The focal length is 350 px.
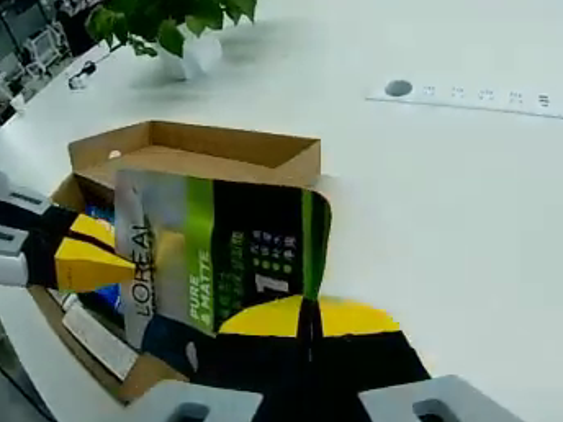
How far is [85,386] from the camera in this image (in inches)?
11.80

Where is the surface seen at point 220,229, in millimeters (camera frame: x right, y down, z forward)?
(-27, 9, 151)

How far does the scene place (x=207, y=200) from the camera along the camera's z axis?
0.494 feet

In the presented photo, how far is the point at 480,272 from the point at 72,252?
29.7 cm

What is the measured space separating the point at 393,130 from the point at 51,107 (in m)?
1.182

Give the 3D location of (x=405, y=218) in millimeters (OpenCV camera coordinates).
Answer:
(118, 10, 320)

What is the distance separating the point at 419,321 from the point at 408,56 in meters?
0.432

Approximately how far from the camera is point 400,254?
29.8 centimetres

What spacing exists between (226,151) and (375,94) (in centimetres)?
22.5

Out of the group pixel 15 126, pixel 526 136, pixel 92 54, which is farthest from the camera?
pixel 92 54

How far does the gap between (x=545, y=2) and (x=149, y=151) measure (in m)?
0.857

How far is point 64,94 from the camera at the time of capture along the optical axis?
104.9cm

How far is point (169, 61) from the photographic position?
2.198ft

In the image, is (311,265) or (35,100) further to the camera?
(35,100)

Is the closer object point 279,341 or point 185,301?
point 279,341

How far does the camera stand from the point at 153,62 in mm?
879

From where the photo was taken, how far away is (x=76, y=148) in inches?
16.14

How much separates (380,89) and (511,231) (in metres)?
0.287

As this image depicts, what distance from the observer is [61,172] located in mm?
628

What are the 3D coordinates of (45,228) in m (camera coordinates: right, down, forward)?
(-0.141, 0.017, 0.172)

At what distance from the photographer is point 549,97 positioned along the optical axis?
33.9 centimetres

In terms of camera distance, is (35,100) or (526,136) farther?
(35,100)

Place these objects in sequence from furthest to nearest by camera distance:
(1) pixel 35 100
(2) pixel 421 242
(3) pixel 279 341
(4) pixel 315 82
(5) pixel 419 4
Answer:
(1) pixel 35 100
(5) pixel 419 4
(4) pixel 315 82
(2) pixel 421 242
(3) pixel 279 341
